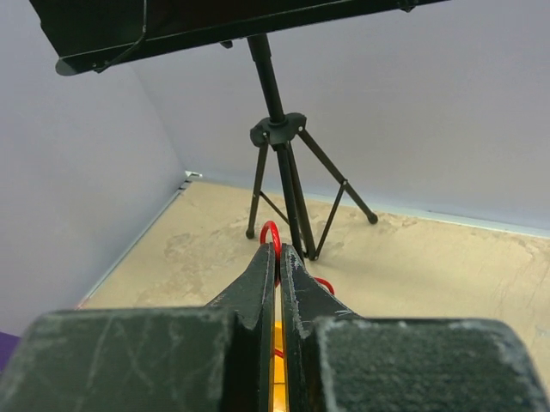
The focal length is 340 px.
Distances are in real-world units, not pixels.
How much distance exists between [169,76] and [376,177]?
19.53 inches

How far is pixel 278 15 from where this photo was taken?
295 millimetres

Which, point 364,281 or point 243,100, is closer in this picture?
point 364,281

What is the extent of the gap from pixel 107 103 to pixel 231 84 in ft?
0.916

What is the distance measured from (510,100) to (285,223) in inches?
17.36

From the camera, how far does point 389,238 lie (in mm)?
636

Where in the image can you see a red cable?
(271,227)

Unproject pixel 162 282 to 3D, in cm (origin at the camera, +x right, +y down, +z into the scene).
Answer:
(-23.9, 14.4, 67.8)

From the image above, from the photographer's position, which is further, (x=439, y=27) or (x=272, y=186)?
(x=272, y=186)

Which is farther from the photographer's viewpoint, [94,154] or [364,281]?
[94,154]

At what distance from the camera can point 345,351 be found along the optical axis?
1.23 inches

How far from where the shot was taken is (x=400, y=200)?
0.685 m

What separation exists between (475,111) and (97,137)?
721 millimetres

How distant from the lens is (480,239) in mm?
593

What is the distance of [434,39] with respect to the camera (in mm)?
470

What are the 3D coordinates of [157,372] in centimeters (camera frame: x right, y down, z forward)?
(-1.1, 1.5, 3.0)

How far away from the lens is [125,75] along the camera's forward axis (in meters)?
0.751

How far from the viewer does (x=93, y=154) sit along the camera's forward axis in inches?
28.18
